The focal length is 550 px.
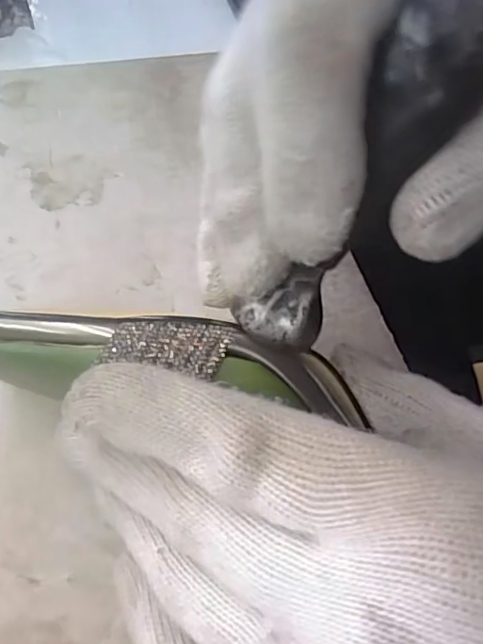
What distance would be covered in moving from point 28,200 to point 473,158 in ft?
0.671

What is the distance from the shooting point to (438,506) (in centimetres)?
12.0

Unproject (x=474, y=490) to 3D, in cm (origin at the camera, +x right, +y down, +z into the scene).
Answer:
(4.5, 3.2, 12.4)

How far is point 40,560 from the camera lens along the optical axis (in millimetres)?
206

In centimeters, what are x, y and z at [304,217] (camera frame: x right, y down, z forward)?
(1.4, -2.5, 12.9)

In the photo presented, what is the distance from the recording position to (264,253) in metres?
0.147

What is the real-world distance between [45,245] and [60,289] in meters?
0.025

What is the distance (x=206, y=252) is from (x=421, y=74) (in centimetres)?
8.0

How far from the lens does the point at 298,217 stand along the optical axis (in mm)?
129

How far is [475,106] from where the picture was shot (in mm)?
125

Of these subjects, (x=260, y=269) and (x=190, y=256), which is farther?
(x=190, y=256)

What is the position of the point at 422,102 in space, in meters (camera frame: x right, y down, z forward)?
(0.040, -0.050, 0.124)

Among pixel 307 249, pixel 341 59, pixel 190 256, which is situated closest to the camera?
pixel 341 59

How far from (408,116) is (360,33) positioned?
0.89 inches

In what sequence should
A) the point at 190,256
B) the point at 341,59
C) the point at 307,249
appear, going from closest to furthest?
the point at 341,59, the point at 307,249, the point at 190,256

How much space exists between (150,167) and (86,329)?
0.451 ft

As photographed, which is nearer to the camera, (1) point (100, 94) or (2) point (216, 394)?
(2) point (216, 394)

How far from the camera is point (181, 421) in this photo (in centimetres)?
13.9

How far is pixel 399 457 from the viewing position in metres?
0.128

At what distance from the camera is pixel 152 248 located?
0.258 metres

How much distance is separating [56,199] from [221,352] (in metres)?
0.146

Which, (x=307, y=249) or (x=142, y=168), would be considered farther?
(x=142, y=168)

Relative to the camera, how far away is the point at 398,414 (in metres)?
0.173
